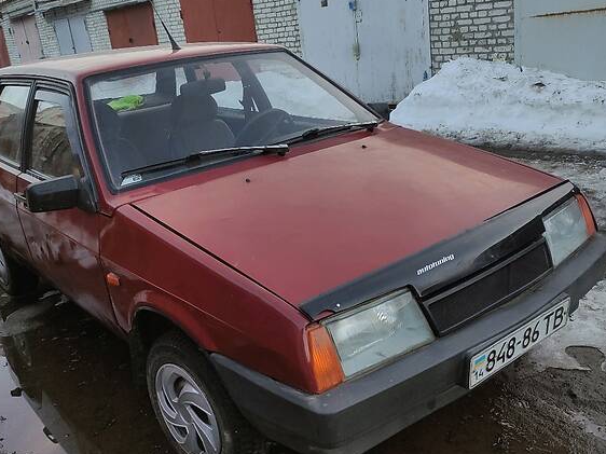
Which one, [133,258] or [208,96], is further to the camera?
[208,96]

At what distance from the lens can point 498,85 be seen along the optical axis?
801 cm

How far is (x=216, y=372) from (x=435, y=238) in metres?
0.87

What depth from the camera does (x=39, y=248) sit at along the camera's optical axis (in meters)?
3.21

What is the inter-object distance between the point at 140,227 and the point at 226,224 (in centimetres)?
35

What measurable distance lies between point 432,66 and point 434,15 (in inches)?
30.4

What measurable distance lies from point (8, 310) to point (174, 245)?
2777 mm

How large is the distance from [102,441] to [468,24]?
315 inches

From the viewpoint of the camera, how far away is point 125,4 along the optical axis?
55.9 feet

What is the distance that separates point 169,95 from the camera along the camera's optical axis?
3.00 m

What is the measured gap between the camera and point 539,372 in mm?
2677

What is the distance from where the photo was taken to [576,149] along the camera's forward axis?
20.8ft

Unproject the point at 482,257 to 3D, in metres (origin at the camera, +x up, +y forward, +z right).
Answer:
(-0.10, 2.02, 0.62)

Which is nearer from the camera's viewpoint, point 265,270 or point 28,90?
point 265,270

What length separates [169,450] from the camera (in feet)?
8.37

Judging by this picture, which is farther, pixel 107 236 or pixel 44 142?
pixel 44 142

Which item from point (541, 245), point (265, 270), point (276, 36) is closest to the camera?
point (265, 270)

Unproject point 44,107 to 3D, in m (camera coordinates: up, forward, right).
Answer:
(0.62, 3.09, -1.34)

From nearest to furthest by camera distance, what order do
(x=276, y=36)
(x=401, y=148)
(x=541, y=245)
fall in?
(x=541, y=245) → (x=401, y=148) → (x=276, y=36)

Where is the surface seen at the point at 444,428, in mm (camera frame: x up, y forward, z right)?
(-845, 2443, 595)

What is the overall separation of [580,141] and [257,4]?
825 centimetres

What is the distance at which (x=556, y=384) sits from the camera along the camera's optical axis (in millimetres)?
2580

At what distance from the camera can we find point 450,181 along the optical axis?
244 cm
